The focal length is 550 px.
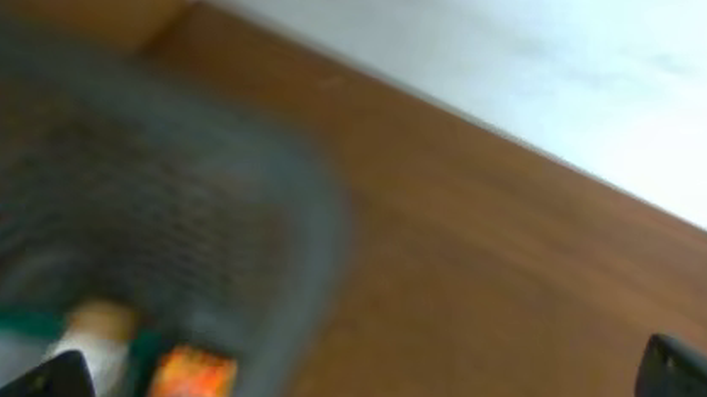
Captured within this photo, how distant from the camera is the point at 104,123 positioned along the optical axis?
0.28 meters

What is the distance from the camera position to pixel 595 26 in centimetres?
49.3

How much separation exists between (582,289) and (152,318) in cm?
41.1

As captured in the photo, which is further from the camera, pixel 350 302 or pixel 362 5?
pixel 362 5

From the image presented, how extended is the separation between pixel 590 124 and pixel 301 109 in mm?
317

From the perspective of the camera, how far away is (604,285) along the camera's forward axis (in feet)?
1.85

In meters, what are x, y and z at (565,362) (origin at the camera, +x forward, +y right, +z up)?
(0.519, 0.199, -0.154)

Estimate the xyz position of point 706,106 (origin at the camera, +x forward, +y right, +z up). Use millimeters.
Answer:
(500, 324, 85)

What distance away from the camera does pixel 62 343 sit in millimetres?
418

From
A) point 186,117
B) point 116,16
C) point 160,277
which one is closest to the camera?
point 186,117

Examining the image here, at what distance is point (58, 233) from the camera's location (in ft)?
1.50

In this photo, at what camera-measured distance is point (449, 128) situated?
646 mm

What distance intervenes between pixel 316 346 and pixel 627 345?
300 mm

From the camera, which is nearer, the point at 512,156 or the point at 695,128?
the point at 695,128

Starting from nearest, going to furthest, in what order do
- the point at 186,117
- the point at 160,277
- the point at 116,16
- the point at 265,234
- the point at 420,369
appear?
the point at 186,117, the point at 265,234, the point at 160,277, the point at 420,369, the point at 116,16

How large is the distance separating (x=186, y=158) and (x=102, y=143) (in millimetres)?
63

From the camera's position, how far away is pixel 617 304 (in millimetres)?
554

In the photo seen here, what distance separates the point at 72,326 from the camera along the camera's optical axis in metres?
0.43

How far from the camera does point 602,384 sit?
0.51 meters

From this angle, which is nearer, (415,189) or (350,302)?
(350,302)

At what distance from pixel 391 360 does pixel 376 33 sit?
35.9 centimetres

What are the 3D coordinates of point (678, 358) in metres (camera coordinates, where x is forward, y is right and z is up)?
(0.078, 0.046, -0.023)

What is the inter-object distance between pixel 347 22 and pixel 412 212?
0.24m
